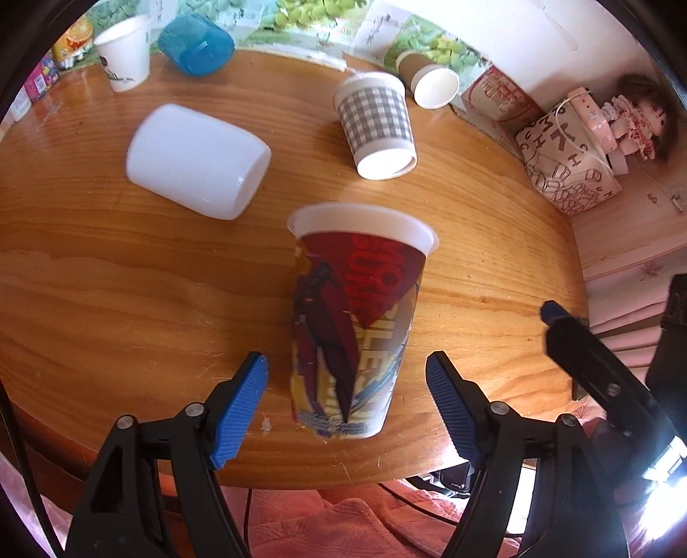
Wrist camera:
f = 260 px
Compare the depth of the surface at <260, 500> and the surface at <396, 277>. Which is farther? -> the surface at <260, 500>
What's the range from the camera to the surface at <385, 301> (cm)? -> 12.0 centimeters
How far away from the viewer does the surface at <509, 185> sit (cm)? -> 33.3 centimeters
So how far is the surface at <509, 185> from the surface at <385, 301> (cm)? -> 36.0 centimeters
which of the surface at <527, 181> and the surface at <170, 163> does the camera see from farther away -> the surface at <527, 181>
